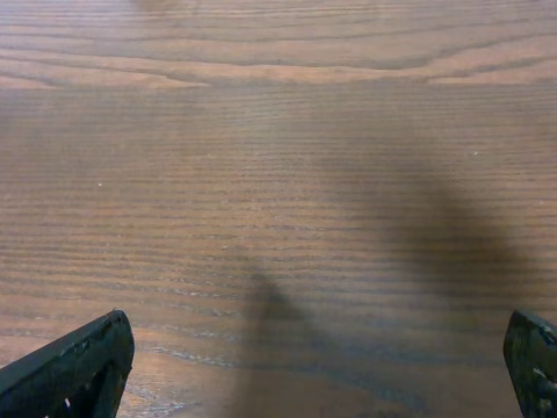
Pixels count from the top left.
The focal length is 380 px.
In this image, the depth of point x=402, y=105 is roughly 219 millimeters.
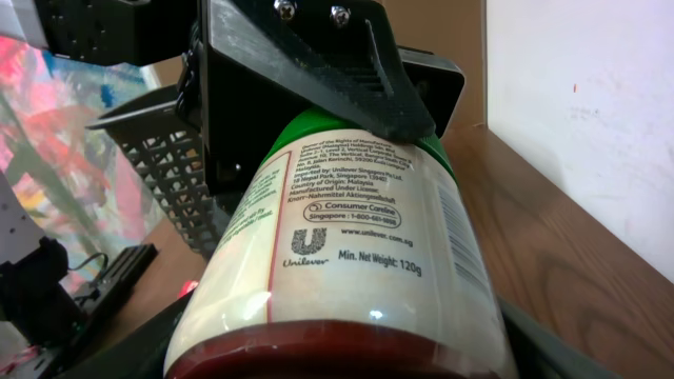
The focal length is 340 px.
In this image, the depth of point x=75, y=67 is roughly 888 millimeters.
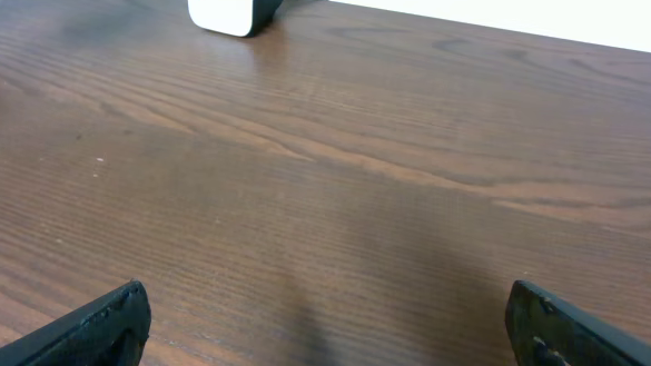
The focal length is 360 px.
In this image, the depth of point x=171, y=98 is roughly 343 millimeters.
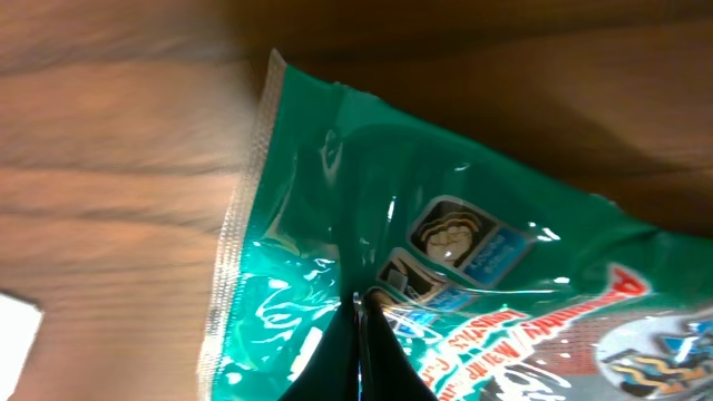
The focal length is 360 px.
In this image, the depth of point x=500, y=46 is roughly 61 millimeters.
